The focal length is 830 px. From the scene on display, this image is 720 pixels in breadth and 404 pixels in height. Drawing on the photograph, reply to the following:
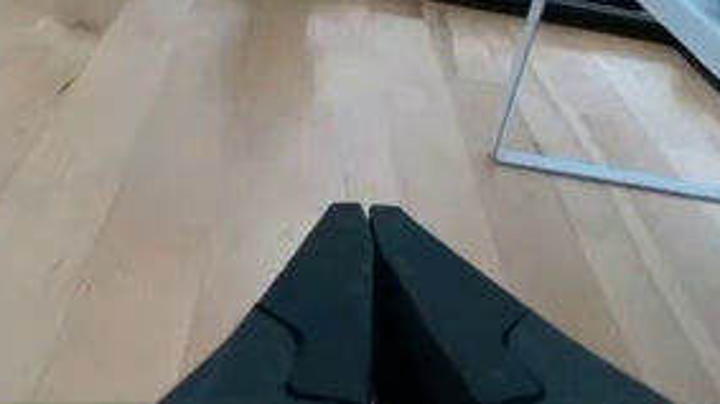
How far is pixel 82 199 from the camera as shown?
1.216 ft

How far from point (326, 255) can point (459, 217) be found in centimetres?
34.9

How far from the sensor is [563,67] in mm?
654

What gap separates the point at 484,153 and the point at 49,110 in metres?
0.251

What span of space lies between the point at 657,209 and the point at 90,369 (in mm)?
335

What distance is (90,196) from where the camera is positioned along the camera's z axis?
37.2 centimetres

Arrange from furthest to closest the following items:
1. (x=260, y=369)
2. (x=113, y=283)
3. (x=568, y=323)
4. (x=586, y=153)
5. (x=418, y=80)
1. (x=418, y=80)
2. (x=586, y=153)
3. (x=568, y=323)
4. (x=113, y=283)
5. (x=260, y=369)

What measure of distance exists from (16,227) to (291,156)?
0.500ft

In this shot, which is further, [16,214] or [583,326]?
[583,326]

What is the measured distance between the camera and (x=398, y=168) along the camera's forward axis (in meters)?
0.460

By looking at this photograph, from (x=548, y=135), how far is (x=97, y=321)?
0.328 metres

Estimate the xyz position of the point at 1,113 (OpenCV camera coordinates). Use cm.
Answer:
(-18.7, -4.6, 41.4)

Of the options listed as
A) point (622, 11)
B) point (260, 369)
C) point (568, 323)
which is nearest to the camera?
point (260, 369)

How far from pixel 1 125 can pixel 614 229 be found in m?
0.327

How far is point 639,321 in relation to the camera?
39.4 cm

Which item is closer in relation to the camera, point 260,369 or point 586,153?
point 260,369

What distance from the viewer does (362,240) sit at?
3.67 inches

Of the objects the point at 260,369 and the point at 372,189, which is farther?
the point at 372,189

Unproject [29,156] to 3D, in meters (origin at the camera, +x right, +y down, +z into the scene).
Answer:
(-0.160, -0.022, 0.388)

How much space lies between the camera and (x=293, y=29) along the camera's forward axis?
600 millimetres

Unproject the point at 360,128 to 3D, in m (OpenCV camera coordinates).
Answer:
(-0.001, -0.045, 0.490)

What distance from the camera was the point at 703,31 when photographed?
27.4cm

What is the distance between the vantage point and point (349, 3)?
2.197 feet
